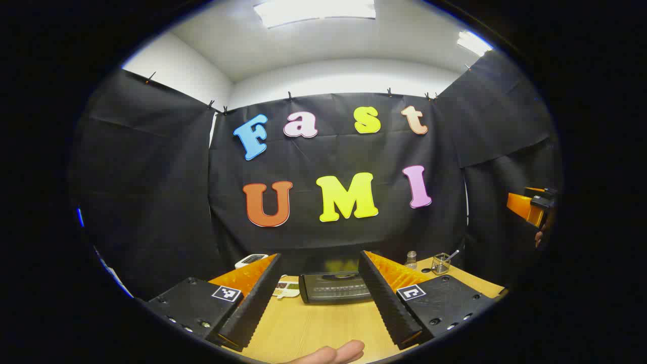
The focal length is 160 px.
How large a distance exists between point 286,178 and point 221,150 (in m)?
0.50

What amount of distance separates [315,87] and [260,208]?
3.762ft

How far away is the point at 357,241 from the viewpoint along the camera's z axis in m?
0.79

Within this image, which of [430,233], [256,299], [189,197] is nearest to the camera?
[256,299]

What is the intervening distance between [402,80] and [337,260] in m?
1.80

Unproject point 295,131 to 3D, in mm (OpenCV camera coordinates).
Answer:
(-160, -376, 926)

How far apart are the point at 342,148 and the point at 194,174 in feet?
2.94

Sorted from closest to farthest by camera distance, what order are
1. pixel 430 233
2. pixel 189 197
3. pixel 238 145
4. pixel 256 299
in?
pixel 256 299 < pixel 189 197 < pixel 430 233 < pixel 238 145

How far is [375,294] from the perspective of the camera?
0.08m

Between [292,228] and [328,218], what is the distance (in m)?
0.20

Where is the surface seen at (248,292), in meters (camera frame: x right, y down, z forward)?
(-0.044, 0.073, 0.069)

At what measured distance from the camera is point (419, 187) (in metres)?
0.82

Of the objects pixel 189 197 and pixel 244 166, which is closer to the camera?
pixel 189 197

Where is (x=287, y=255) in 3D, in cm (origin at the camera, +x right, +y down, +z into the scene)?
(-18.3, 42.5, 78.5)

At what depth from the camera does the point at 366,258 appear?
0.12 m

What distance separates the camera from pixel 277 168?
89.1cm

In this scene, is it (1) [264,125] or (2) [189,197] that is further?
(1) [264,125]

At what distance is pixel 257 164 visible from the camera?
2.932 feet

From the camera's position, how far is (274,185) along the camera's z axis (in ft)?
2.84

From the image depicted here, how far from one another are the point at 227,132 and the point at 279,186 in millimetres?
581

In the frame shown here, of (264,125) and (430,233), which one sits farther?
(264,125)

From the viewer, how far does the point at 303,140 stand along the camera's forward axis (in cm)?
91.3

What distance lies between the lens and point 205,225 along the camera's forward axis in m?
0.73
